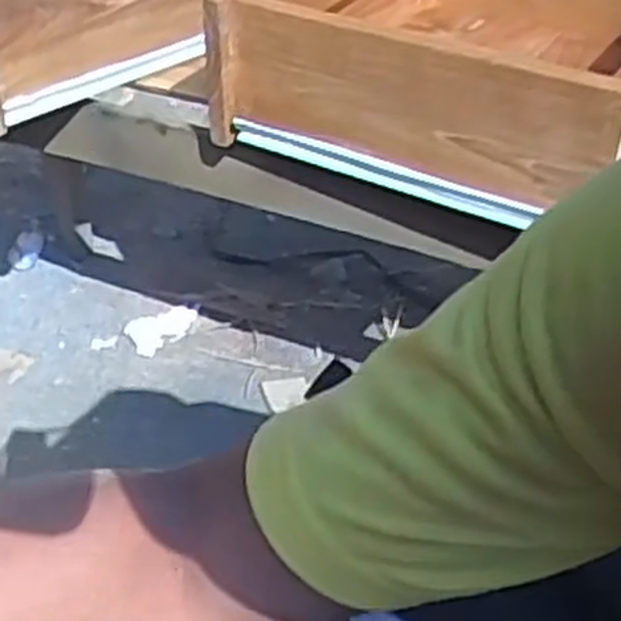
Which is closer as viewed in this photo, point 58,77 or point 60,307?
point 58,77

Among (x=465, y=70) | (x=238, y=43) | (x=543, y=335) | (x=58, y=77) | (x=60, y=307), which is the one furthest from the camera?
(x=60, y=307)

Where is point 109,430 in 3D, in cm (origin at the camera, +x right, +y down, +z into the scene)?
(-25.5, 15.3, 122.8)

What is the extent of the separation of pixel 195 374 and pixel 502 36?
585mm

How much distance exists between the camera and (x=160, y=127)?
3.198 ft

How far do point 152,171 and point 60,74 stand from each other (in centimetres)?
13.0

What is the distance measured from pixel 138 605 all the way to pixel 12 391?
0.971 meters

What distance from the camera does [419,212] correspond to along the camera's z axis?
846 millimetres

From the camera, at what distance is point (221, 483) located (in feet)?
1.297

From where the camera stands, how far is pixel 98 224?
1.545 meters

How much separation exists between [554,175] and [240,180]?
316 mm

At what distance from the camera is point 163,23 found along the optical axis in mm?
1001

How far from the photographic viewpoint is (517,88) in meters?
0.727

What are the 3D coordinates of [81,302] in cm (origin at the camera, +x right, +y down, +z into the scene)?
(-34.0, -1.2, 143.9)

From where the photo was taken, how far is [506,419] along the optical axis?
0.298 m

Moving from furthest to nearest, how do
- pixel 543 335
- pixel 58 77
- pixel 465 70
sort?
pixel 58 77
pixel 465 70
pixel 543 335

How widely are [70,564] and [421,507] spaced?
133mm

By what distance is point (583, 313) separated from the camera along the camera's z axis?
279 millimetres

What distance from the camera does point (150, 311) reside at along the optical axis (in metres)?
1.415

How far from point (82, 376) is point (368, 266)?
44.8 cm

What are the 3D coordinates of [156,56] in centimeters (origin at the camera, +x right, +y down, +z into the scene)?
(-15.9, -26.2, 100.8)

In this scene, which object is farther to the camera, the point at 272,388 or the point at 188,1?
the point at 272,388

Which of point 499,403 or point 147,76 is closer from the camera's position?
point 499,403
